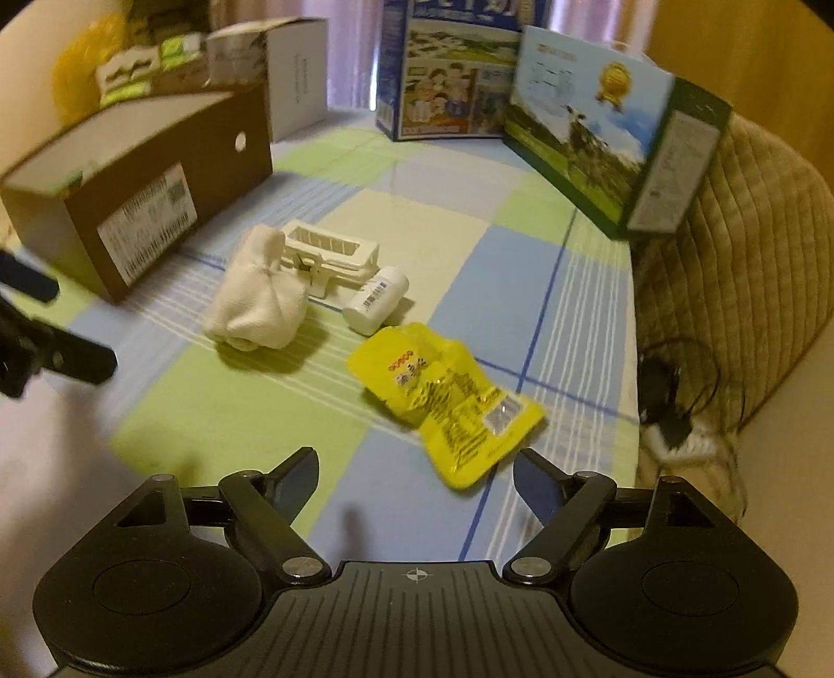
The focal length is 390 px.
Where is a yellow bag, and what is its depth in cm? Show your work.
Position in the image: (427, 377)
Opposite edges: (393, 327), (503, 456)
Span in the image = sqrt((503 - 393)^2 + (456 - 327)^2) = 170 px
Actual span ≈ 10.2 cm
Depth = focal length * actual span / span in the image = 390 * 10.2 / 170 = 23.4 cm
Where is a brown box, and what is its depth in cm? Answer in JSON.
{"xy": [108, 194], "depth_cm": 21.3}
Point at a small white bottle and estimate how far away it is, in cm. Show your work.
Position in the image: (375, 302)
Opposite edges: (351, 328), (401, 272)
Span in the image = sqrt((401 - 351)^2 + (328 - 272)^2) = 75 px
Actual span ≈ 5.2 cm
Depth = focal length * actual span / span in the image = 390 * 5.2 / 75 = 27.0 cm
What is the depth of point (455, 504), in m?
0.20
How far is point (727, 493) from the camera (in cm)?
53.1
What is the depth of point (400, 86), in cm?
42.7
